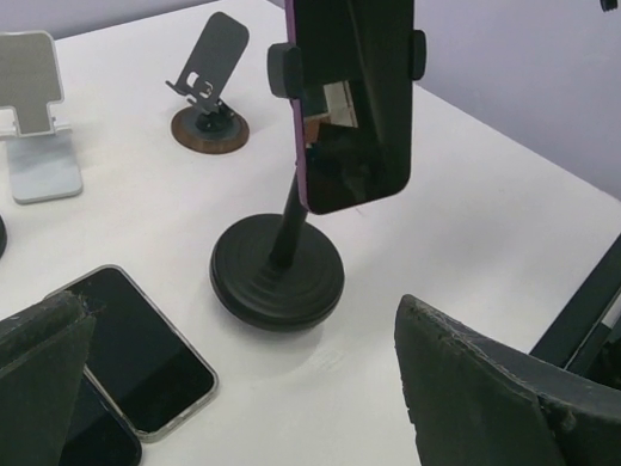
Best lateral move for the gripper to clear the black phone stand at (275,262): left.
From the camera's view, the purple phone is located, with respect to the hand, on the right.
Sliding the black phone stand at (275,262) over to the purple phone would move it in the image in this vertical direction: up.
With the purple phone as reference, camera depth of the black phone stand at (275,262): farther.
